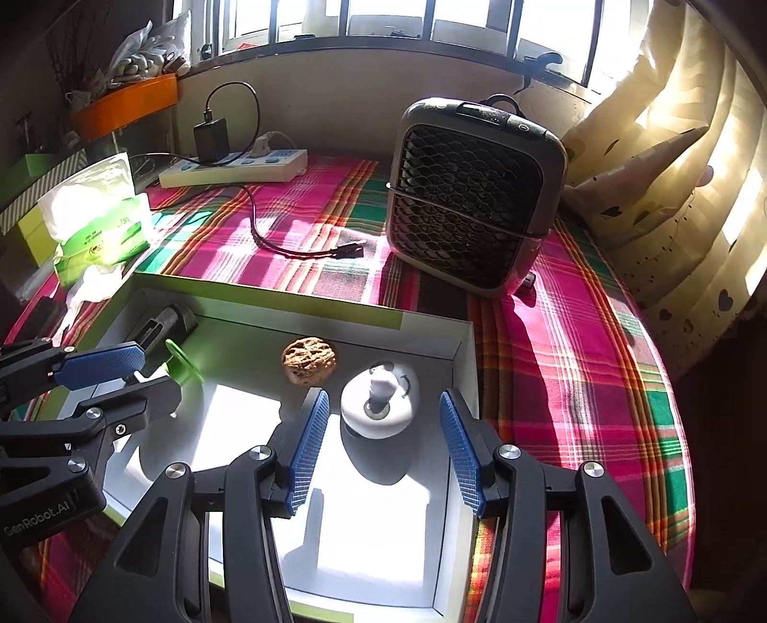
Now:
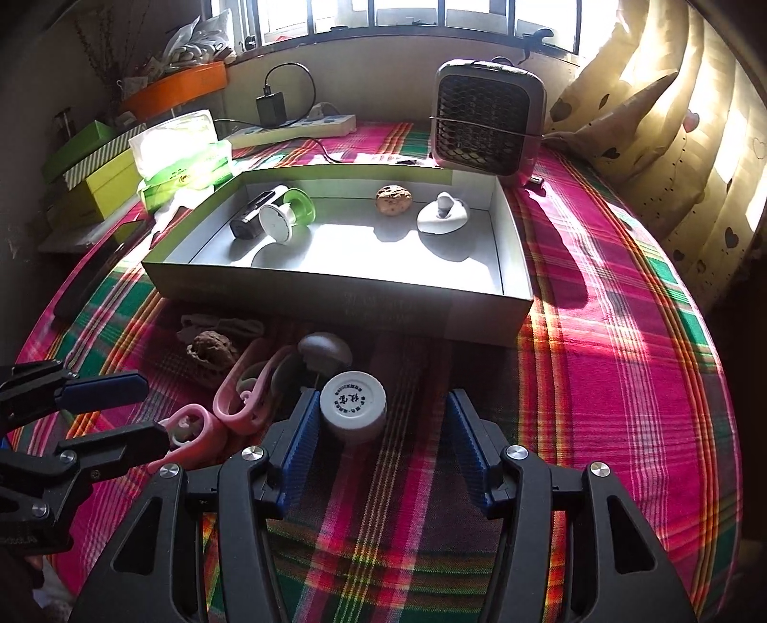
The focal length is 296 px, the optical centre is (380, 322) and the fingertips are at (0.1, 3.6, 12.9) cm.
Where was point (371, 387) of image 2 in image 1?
out of view
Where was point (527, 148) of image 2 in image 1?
[523, 254]
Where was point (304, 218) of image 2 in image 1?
[194, 374]
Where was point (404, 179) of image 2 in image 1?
[332, 317]
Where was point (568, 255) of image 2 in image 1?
[551, 433]
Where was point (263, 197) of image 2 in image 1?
[149, 330]
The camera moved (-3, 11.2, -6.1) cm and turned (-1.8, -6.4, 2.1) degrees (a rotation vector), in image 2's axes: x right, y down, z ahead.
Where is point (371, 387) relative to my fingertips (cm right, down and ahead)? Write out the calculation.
In image 1: out of view, so can't triangulate
Estimated depth ~ 11.6 cm
Right of the camera = (x - centre x) * depth / focal length = (371 - 380) * 11.6 / 296 = -0.4 cm
Down from the camera = (y - centre y) * depth / focal length = (387 - 322) * 11.6 / 296 = 2.5 cm
From the fingertips = (right, down, depth) - fingertips = (-0.4, 2.5, 11.6) - (0.1, 3.6, 12.9) = (-0.5, -1.1, -1.3) cm
If I closed now, would that point be between the fingertips? maybe
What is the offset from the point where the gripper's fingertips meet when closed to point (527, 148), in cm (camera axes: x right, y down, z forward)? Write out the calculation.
In image 1: (523, 254)
Lens distortion: too large to triangulate
Estimated depth ~ 21.8 cm
Right of the camera ~ 13.9 cm
Down from the camera ~ -16.4 cm
From the fingertips = (right, down, depth) - fingertips = (13.9, -16.4, 21.8) - (0.1, 3.6, 12.9) = (13.8, -20.0, 8.9) cm
If I closed now, would that point be between the fingertips? no
